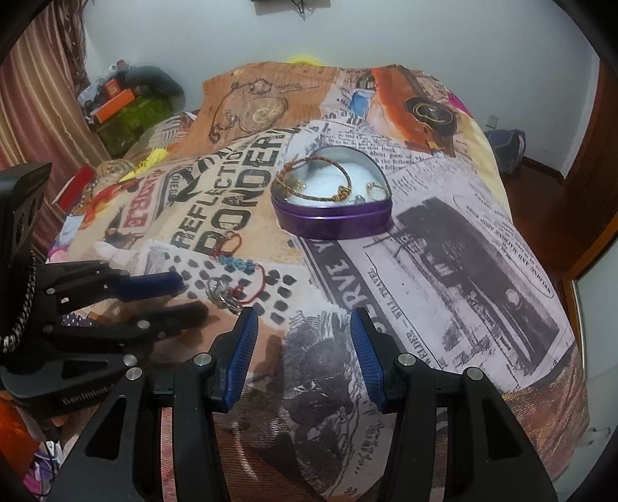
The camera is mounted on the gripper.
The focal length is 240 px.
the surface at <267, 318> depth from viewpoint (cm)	15.4
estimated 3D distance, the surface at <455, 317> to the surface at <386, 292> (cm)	5.0
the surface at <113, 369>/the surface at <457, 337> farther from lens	surface at <457, 337>
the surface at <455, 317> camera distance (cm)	12.3
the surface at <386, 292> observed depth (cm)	14.8
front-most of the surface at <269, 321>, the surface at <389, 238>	surface at <269, 321>
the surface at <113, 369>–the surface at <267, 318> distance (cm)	10.2
